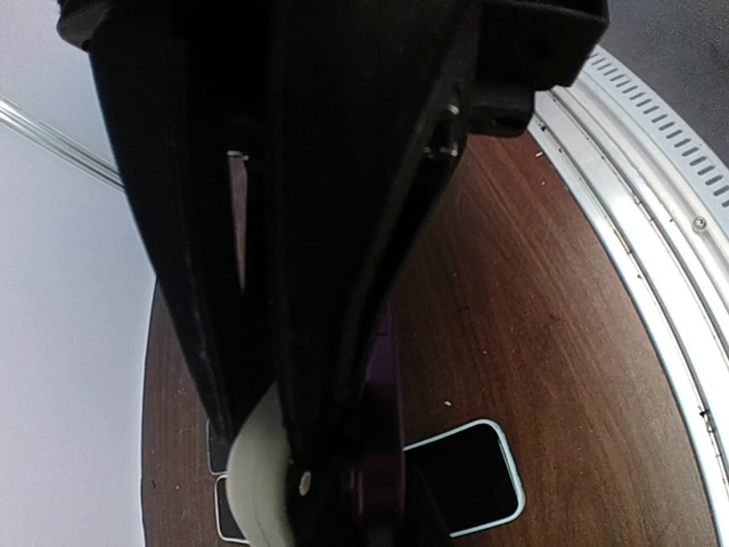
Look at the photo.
How far away does the surface at (633,433) sit from the point where this was shot in cm? Reply in plain English.
Answer: The range from the camera to the surface at (633,433) is 19.4 centimetres.
What's the distance from my viewpoint to the surface at (179,80) in cm? Reply in plain English.
Answer: Looking through the camera, the surface at (179,80) is about 3.8 centimetres away.
How far does the camera sit from the surface at (54,410) in cm? Reply in plain English.
Answer: From the lens, the surface at (54,410) is about 44.8 centimetres away.
i need the depth for the surface at (350,378)
(Unit: cm) Reply in plain English.
Answer: The depth of the surface at (350,378) is 6.1 centimetres.
